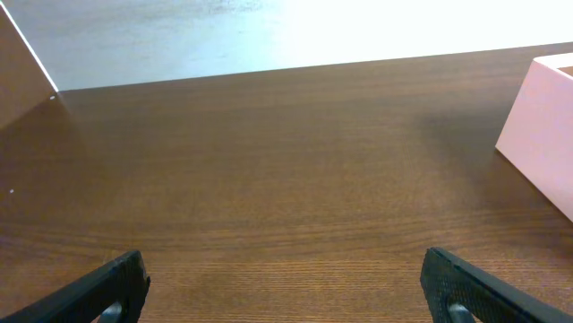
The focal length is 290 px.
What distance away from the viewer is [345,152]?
0.354m

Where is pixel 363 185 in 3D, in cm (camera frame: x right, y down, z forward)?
(8.0, 2.4, 30.7)

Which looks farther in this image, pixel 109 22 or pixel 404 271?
pixel 109 22

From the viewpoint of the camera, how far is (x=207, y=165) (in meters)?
0.366

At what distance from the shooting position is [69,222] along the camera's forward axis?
0.316 metres

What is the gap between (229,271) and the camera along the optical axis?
24.8cm

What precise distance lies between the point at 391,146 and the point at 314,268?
185 mm

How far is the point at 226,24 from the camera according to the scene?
1.754 ft

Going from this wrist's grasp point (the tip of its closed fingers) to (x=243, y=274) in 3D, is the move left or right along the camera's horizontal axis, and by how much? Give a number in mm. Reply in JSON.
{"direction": "left", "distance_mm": 36}

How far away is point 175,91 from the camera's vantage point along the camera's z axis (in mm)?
556

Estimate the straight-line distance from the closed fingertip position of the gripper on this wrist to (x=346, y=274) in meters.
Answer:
0.157

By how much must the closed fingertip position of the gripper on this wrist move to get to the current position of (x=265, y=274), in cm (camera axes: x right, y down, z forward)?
(-1.7, 6.0, 14.6)

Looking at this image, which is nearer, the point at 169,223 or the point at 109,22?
the point at 169,223

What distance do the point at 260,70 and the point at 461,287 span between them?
0.563 m

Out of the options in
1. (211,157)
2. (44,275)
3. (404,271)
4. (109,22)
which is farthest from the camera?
(109,22)

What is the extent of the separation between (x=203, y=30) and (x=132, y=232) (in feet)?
1.324

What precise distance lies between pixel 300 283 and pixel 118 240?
189 millimetres

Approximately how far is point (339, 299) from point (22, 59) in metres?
0.712

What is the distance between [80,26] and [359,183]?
0.592 metres

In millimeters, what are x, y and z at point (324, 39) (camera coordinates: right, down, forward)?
(69, -230, 543)

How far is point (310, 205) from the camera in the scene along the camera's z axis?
0.964 feet

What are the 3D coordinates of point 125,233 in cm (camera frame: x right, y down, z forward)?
(-16.5, 7.3, 29.4)

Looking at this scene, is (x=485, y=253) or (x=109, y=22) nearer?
(x=485, y=253)

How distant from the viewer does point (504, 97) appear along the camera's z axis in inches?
15.97

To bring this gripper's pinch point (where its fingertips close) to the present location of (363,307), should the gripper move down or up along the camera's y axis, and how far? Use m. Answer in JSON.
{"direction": "down", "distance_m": 0.073}

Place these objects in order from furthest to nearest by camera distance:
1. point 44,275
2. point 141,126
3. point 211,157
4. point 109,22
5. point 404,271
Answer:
point 109,22
point 141,126
point 211,157
point 44,275
point 404,271

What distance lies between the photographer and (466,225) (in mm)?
255
